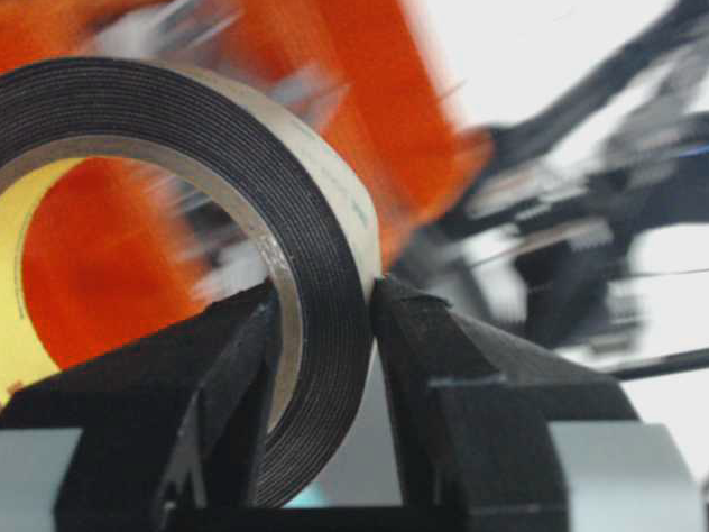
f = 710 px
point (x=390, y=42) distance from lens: 15 in.
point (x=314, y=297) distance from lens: 6 in.
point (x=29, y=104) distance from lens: 6 in.
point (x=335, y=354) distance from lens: 6 in.
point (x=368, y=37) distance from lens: 15 in.
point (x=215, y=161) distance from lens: 6 in.
